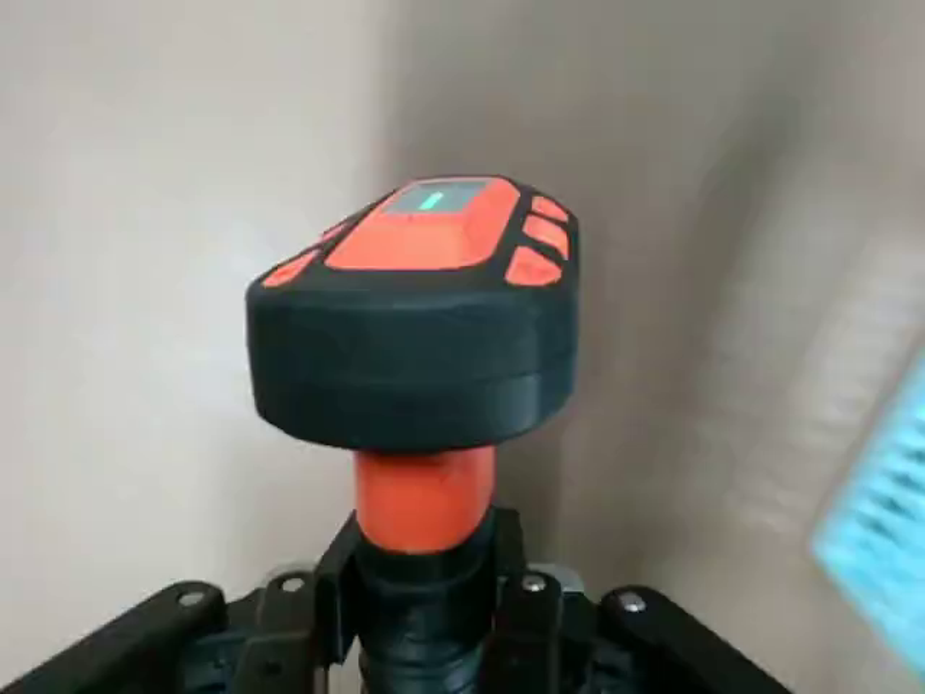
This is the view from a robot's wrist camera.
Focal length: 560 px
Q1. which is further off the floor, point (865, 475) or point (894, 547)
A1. Point (894, 547) is higher.

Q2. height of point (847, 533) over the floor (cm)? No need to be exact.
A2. It's 3 cm up.

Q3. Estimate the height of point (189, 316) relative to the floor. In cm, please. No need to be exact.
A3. It's 0 cm up.

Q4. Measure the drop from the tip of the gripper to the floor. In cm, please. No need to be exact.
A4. I'd estimate 21 cm.

